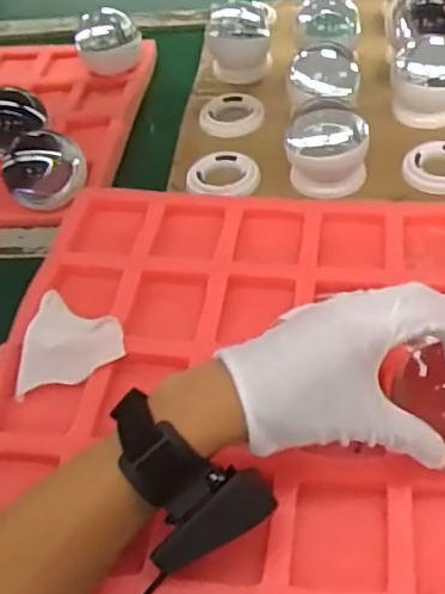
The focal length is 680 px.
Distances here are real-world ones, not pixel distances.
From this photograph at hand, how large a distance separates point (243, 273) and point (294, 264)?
0.139 feet

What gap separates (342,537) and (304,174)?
316 mm

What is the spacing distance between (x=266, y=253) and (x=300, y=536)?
227 millimetres

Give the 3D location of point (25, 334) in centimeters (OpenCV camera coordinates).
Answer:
(-13.8, 2.6, 49.4)

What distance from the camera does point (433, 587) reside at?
381 mm

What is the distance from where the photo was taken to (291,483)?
426 mm

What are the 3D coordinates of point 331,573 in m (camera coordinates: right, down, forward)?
(0.061, 0.154, 0.393)

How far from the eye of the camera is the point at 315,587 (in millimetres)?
388

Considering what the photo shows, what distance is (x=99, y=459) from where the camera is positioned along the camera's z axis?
1.209ft

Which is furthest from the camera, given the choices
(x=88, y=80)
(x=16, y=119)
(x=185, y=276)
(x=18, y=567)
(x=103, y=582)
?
(x=88, y=80)

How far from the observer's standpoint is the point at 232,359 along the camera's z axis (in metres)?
0.390

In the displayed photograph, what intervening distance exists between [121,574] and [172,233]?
0.270 meters

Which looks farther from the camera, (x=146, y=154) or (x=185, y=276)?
(x=146, y=154)

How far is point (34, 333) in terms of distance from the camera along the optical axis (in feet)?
1.602

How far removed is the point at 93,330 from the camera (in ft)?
1.622

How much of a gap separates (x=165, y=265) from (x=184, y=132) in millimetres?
221

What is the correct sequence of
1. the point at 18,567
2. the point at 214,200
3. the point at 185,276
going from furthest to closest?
the point at 214,200 > the point at 185,276 > the point at 18,567

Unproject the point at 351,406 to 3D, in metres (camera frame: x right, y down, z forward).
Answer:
(0.070, 0.059, 0.372)

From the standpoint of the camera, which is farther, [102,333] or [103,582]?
[102,333]

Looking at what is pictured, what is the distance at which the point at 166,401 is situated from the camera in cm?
37.4

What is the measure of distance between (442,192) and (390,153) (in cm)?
20.3

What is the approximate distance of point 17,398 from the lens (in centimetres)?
47.2
